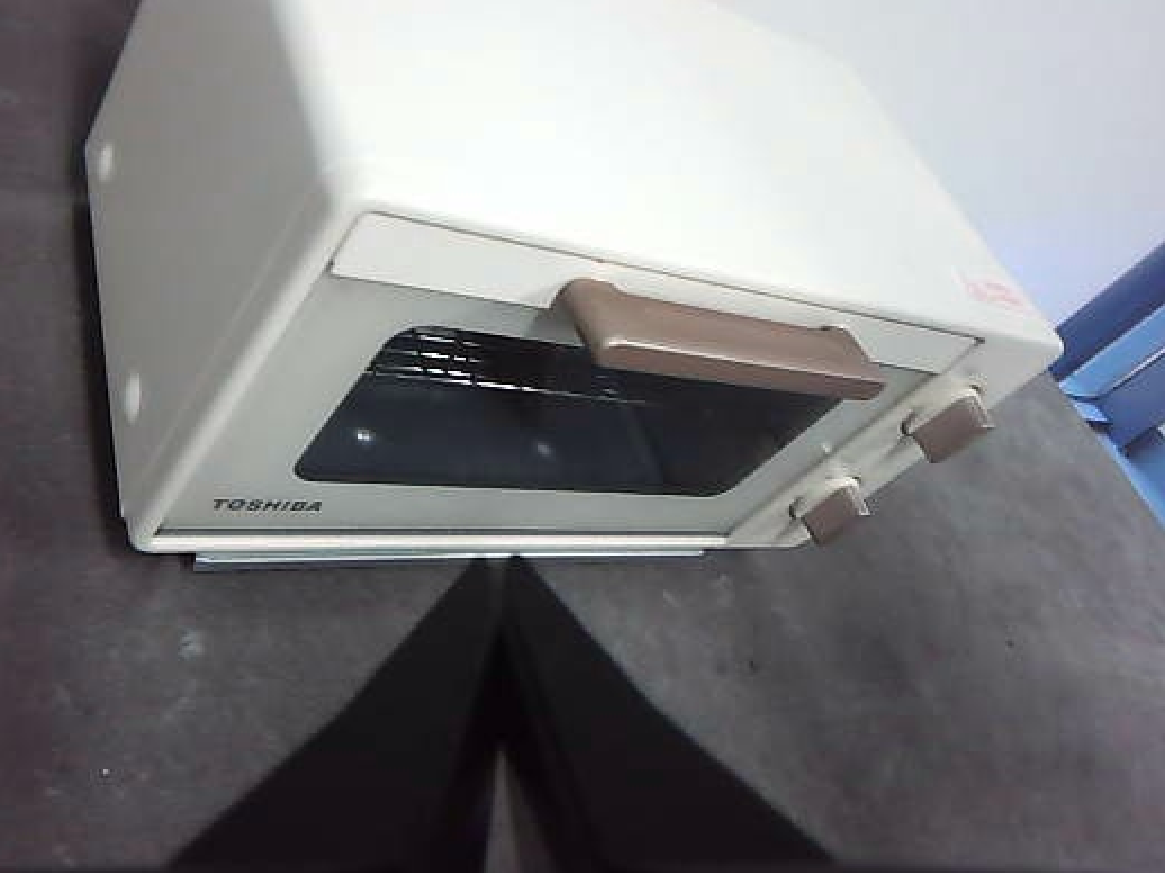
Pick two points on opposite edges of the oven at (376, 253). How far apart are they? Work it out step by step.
Actual span ≈ 40.5 cm
Endpoints: (94, 129), (892, 481)
Span in pixels = √((892 − 94)² + (481 − 129)²) = 872 px
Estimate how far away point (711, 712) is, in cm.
48.7
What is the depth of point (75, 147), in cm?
51.0
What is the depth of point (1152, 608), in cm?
80.6
